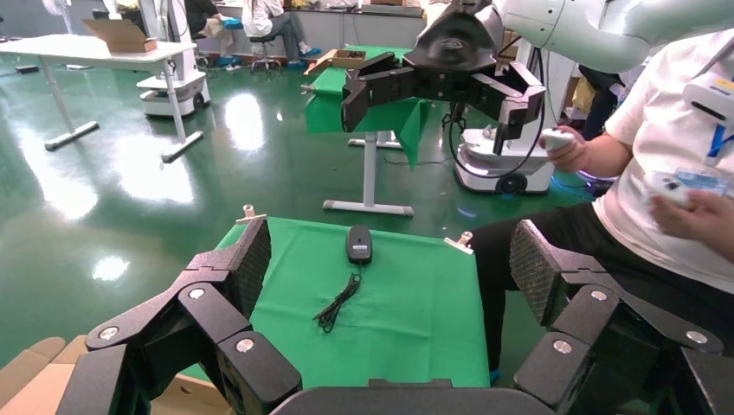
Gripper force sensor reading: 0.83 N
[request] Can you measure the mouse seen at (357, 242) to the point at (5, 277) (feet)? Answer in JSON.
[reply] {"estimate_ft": 5.8}
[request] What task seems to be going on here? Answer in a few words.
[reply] Possibly picking up the corded black device
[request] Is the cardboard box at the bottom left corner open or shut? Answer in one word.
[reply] Open
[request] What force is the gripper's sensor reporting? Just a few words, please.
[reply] 0.83 N
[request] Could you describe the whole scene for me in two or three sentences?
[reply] A black gripper reaches toward a green-covered surface where a dark device with a bundled cord is lying. Another robot arm with a black gripper hangs above, and a person in a light top sits on the right holding small white objects. Behind them is a room with a shiny green floor, tables, cardboard boxes and more people.
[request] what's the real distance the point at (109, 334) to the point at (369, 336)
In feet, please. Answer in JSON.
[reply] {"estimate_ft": 2.0}
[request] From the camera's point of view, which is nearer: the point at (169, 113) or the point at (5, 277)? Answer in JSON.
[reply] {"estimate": "point at (5, 277)"}
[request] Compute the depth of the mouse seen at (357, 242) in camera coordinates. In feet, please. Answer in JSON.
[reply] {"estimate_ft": 2.8}
